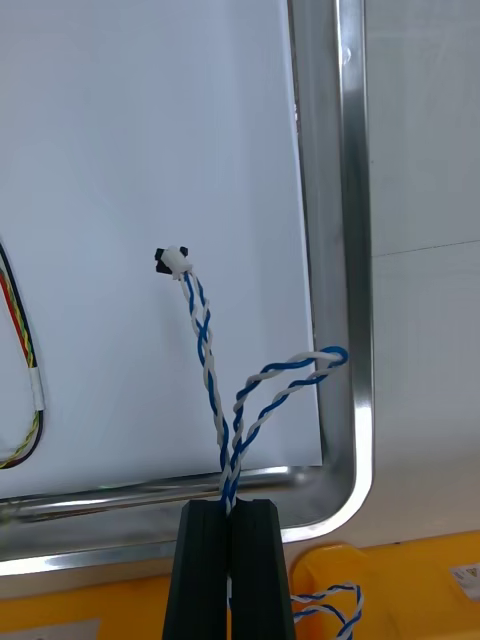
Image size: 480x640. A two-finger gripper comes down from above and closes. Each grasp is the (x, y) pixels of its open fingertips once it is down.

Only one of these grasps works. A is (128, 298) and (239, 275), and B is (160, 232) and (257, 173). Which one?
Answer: A

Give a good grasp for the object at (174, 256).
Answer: [[154, 299], [217, 261]]

